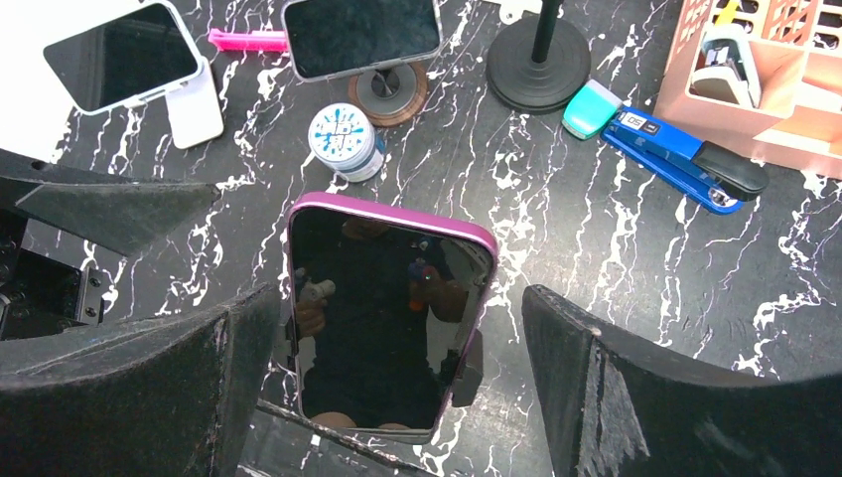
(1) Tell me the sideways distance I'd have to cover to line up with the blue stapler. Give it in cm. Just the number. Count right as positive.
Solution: 27.0
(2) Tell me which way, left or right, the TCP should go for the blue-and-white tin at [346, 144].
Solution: left
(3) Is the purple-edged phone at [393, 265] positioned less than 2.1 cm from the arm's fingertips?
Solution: Yes.
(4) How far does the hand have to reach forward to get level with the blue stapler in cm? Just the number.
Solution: 21.8
